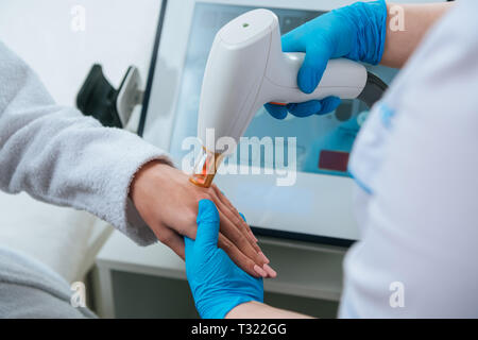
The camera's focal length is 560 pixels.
Of the surface at column 421, row 256 and the laser hair removal device at column 260, row 84, the one sitting further away is the laser hair removal device at column 260, row 84.
Of the blue latex glove at column 216, row 270 and the surface at column 296, row 216, the more distant from the viewpoint is the surface at column 296, row 216.
The depth offset of the surface at column 231, row 235 relative to the surface at column 250, row 28 is 5.2 inches.
From the viewpoint of this photo, the device handle is 28.6 inches away.
